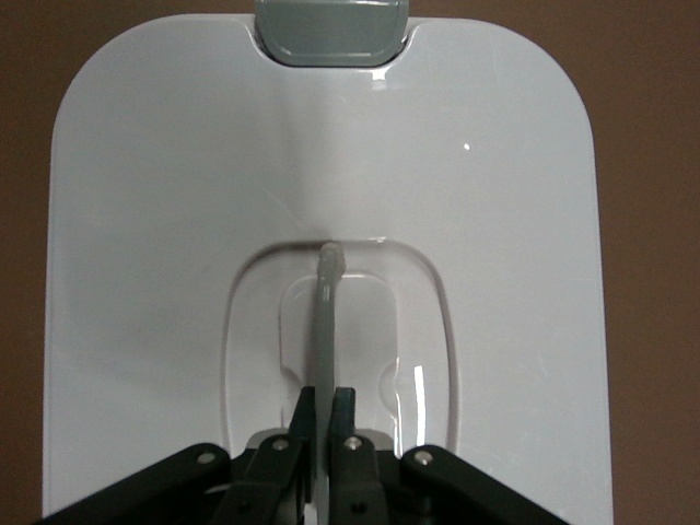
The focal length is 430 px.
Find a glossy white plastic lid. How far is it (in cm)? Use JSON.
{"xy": [205, 153], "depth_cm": 19.2}
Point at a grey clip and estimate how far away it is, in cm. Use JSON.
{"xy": [322, 33], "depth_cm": 18.6}
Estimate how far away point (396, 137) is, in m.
0.198
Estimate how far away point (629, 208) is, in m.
0.340
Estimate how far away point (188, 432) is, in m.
0.215
